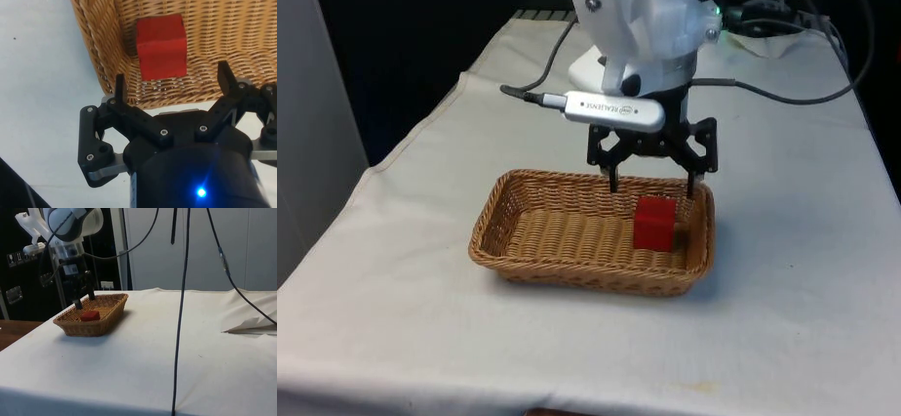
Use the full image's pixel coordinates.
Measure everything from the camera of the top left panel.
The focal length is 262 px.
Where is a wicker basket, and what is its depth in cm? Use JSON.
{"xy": [97, 48], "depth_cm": 26.1}
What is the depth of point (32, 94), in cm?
39.9
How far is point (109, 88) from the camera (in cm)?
30.6
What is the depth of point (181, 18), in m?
0.284
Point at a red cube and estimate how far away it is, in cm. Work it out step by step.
Position in the image: (161, 46)
Edge pixels: (158, 16), (165, 78)
Size in pixels = √((165 - 158)² + (78 - 16)²) = 62 px
Real size ≈ 6.8 cm
Depth = focal length × real size / size in pixels = 262 × 6.8 / 62 = 28.7 cm
